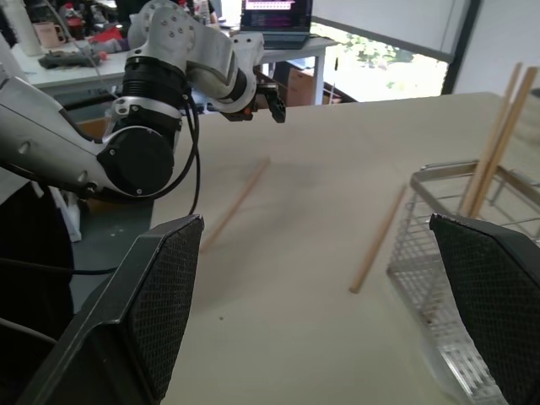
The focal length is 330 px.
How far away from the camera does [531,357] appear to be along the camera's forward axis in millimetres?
62

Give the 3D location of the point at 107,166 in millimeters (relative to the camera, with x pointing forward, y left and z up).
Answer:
(281, 135, 29)

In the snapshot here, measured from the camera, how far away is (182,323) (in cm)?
8.2

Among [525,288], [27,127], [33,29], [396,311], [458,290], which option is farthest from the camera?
[33,29]

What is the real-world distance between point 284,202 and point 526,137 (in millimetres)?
507

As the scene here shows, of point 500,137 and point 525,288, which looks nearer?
point 525,288

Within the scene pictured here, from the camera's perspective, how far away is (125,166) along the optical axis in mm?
281

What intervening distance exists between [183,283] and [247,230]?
0.35m

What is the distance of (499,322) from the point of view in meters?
0.07

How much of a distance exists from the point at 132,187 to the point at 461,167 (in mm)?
291

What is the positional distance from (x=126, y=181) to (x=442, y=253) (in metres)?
0.26

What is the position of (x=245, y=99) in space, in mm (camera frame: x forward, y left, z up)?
(421, 25, 128)

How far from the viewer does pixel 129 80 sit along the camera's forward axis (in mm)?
299

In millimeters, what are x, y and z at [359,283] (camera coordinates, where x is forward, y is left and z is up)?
(361, -102, -90)

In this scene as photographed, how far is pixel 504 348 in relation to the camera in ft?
0.23

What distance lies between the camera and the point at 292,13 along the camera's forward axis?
1.32m

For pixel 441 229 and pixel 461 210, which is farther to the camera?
pixel 461 210

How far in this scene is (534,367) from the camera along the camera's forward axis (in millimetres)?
62

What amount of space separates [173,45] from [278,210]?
244mm

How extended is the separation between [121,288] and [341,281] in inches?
12.93

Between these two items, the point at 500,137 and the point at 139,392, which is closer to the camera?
the point at 139,392

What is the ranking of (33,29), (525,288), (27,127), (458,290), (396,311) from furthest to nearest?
(33,29) > (396,311) > (27,127) > (458,290) > (525,288)

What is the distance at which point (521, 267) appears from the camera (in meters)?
0.07
